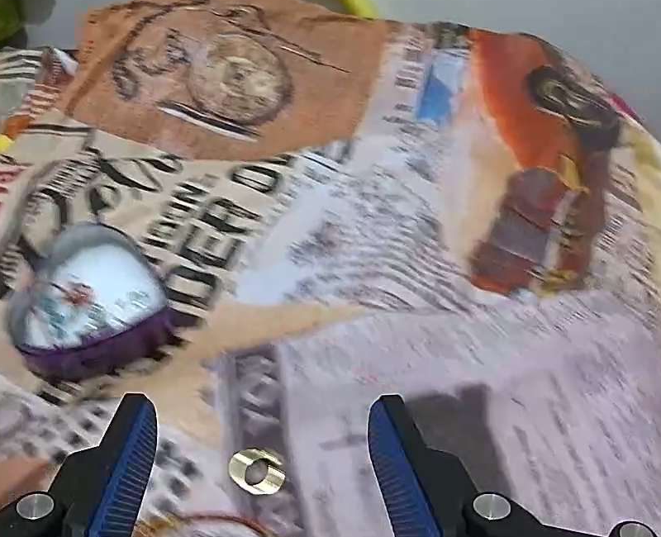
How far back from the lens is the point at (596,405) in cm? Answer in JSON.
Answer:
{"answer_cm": 27.8}
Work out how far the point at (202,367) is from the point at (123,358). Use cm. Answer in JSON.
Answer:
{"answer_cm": 5.8}
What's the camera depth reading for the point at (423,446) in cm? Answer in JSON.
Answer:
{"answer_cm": 9.7}
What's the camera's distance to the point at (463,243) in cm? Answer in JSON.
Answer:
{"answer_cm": 38.8}
